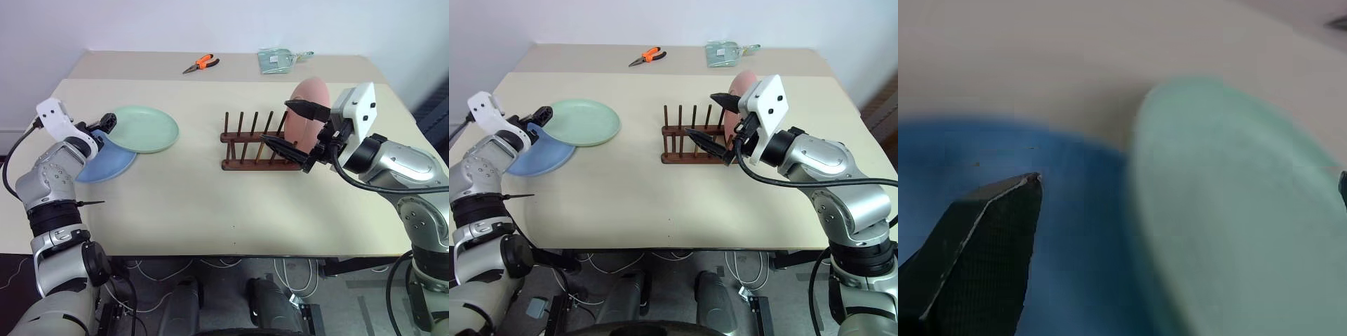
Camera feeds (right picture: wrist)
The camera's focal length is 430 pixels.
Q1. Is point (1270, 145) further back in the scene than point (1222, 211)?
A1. Yep.

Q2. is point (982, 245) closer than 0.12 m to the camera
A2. Yep.

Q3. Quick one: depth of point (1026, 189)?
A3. 0.092 m.

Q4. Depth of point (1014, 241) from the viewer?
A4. 0.085 m.

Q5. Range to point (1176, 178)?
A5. 0.203 m.

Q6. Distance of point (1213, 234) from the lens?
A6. 0.189 m.

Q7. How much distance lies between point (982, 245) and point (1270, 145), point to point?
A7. 0.209 m.

